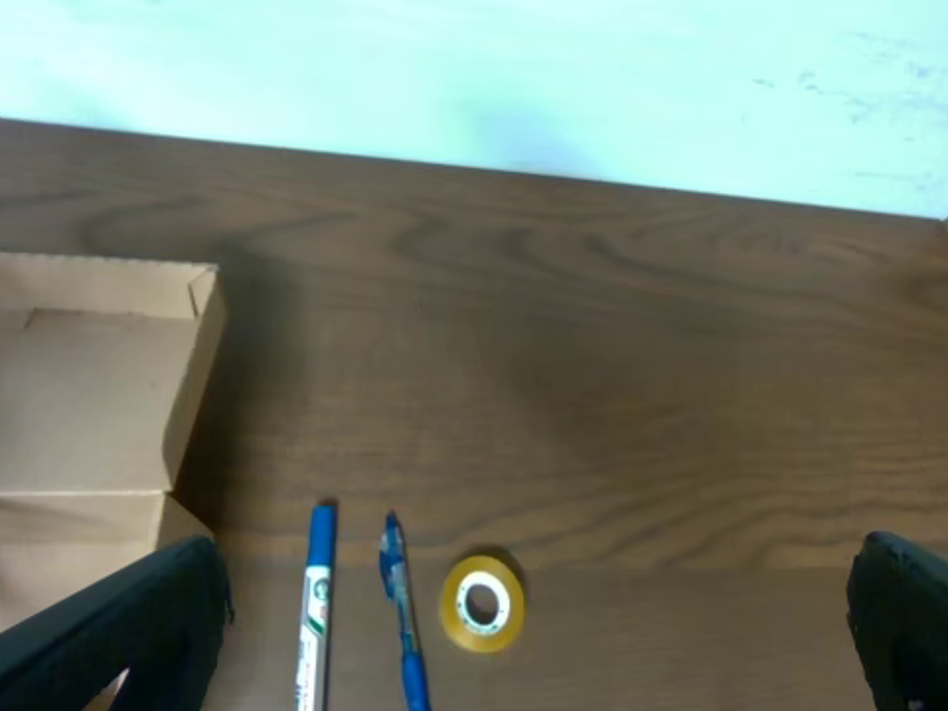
Q: If the marker at column 322, row 546 were knocked directly away from the yellow tape roll at column 484, row 634, would it slide toward the right or left edge of the picture?
A: left
Q: Suppose the yellow tape roll at column 484, row 634 stays put and the marker at column 322, row 546 gets nudged away from it. Seen from the camera, does the marker at column 322, row 546 slide left or right?
A: left
Q: Would it be wrong to say the part of the box at column 62, row 344 is in the left half of the picture?
A: no
Q: Would you need to add to the box at column 62, row 344's x-coordinate to reach the centre's x?
A: yes
